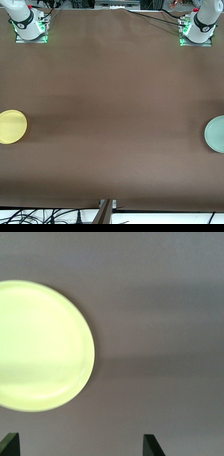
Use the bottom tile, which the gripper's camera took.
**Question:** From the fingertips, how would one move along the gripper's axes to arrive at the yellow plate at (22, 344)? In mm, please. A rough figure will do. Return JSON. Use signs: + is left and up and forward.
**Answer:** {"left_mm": 90, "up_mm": 70, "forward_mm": 133}

